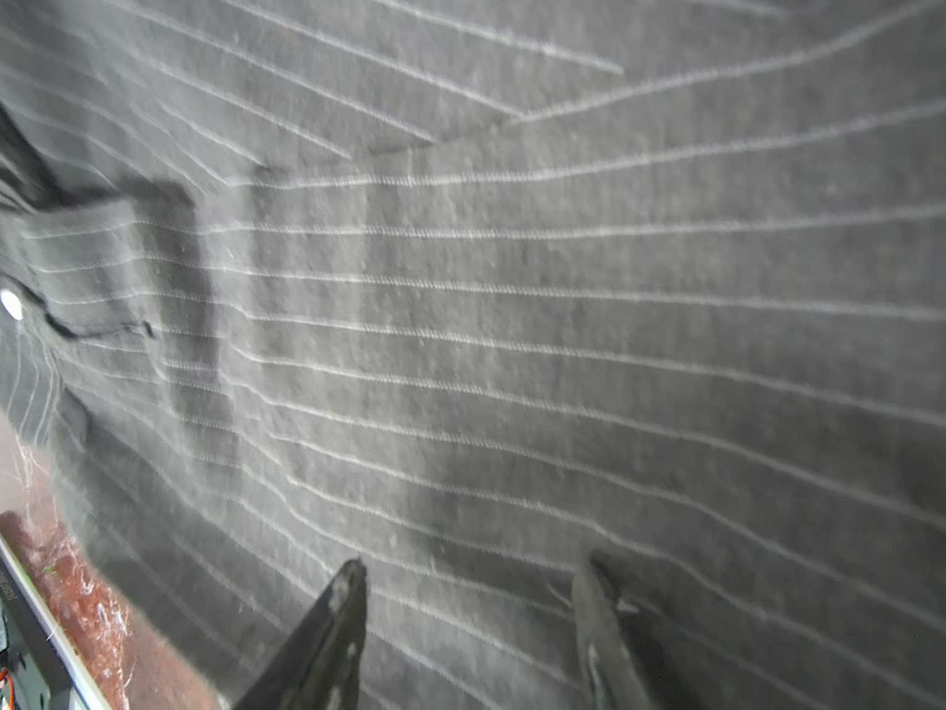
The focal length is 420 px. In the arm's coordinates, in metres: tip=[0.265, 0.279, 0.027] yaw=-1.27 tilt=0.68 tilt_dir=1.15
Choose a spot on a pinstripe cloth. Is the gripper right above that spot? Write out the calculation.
Pinstripe cloth: at (577, 258)
Going straight down, the gripper lands at: (481, 558)
Offset right in the picture ≈ 0.026 m
Offset up in the picture ≈ 0.065 m
Picture right, in the arm's axes = (cos(yaw), sin(yaw)) = (cos(-1.27), sin(-1.27)) = (0.296, -0.955)
Picture up, in the arm's axes = (-sin(yaw), cos(yaw)) = (0.955, 0.296)
Move = offset right × picture right + offset up × picture up = 0.026 × (0.296, -0.955) + 0.065 × (0.955, 0.296) = (0.070, -0.006) m
New position = tip + move = (0.265, 0.279) + (0.070, -0.006) = (0.335, 0.273) m
Length of the move = √(0.070² + (-0.006)²) = 0.070 m
Lined up (within 0.02 m)? 0.070 ≥ 0.02, so no
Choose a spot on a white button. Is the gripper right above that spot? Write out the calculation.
White button: at (11, 302)
Going straight down, the gripper lands at: (481, 558)
Offset right in the picture ≈ -0.238 m
Offset up in the picture ≈ 0.064 m
Picture right, in the arm's axes = (cos(yaw), sin(yaw)) = (cos(-1.27), sin(-1.27)) = (0.296, -0.955)
Picture up, in the arm's axes = (-sin(yaw), cos(yaw)) = (0.955, 0.296)
Move = offset right × picture right + offset up × picture up = -0.238 × (0.296, -0.955) + 0.064 × (0.955, 0.296) = (-0.009, 0.246) m
New position = tip + move = (0.265, 0.279) + (-0.009, 0.246) = (0.256, 0.525) m
Length of the move = √((-0.009)² + 0.246²) = 0.246 m
Lined up (within 0.02 m)? 0.246 ≥ 0.02, so no
